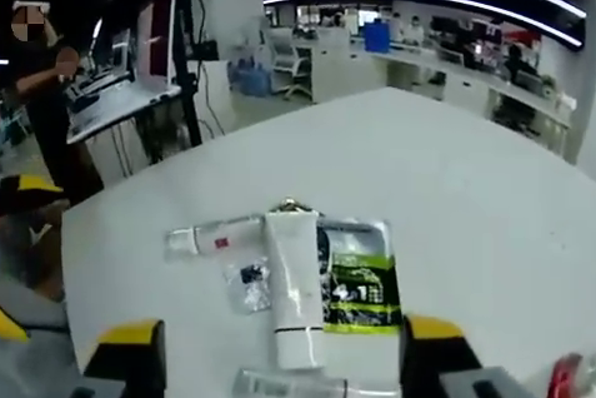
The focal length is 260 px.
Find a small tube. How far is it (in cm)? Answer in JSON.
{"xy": [312, 397], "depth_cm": 14.7}
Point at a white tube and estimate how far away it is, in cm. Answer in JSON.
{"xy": [290, 232], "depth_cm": 28.7}
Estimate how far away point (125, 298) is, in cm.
25.0
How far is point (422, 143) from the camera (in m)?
0.510
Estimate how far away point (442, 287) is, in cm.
23.7
